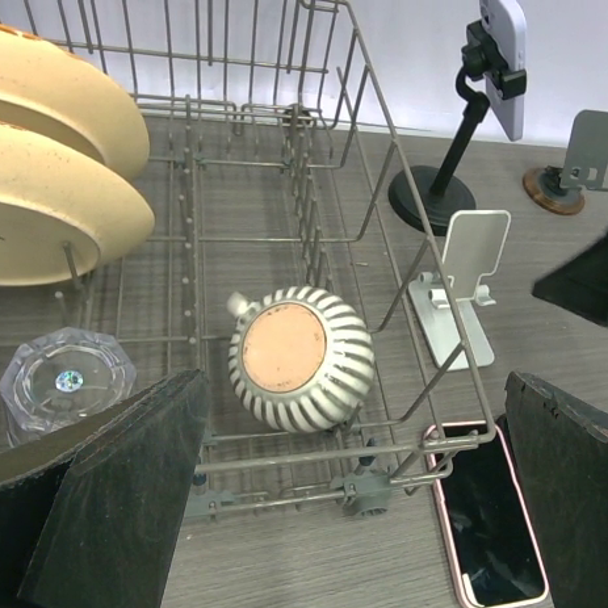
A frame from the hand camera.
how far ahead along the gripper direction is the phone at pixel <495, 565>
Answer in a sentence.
In the gripper's forward direction, the gap from the tips to the phone at pixel <495, 565> measures 2.5cm.

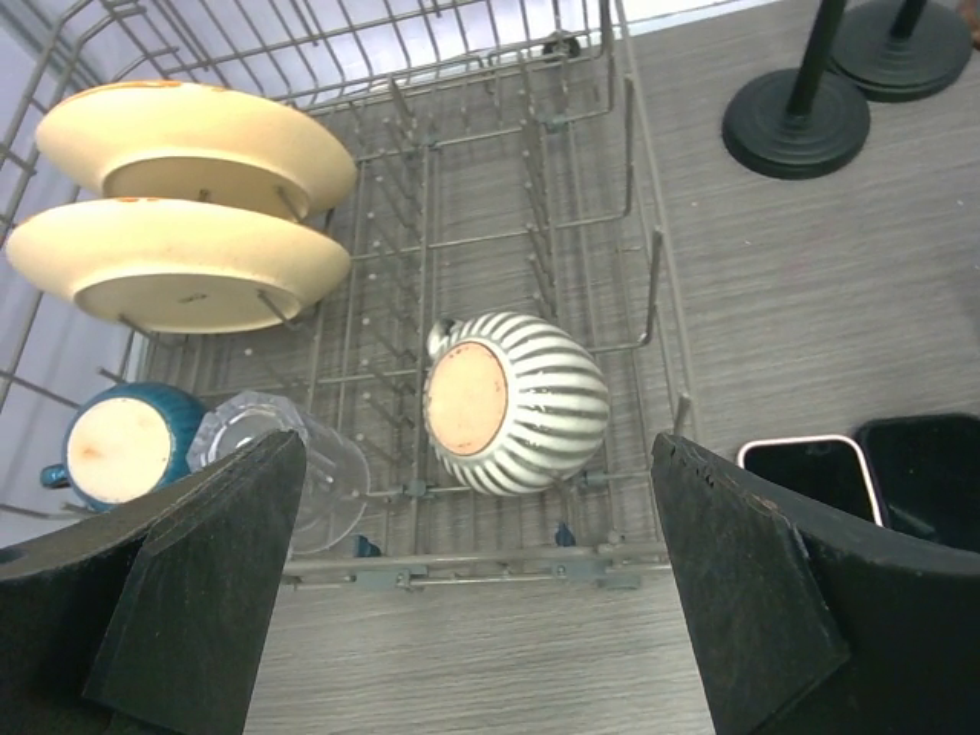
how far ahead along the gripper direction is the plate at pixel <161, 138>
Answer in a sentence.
In the gripper's forward direction, the gap from the tips to the plate at pixel <161, 138> measures 25.0cm.

